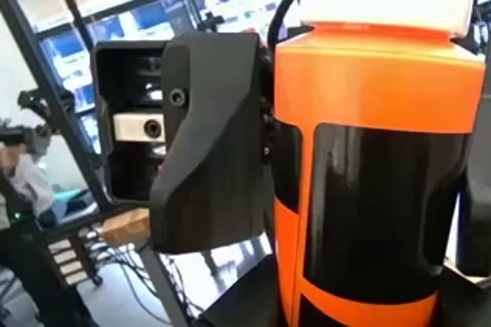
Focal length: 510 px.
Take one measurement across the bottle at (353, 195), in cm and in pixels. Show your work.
Physical size ≈ 2.8 cm
Opposite edges: (275, 195), (455, 197)
Apparent size = √((455 - 275)² + (197 - 195)²) = 180 px
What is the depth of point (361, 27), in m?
0.07
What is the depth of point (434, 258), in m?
0.08
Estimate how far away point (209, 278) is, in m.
2.81
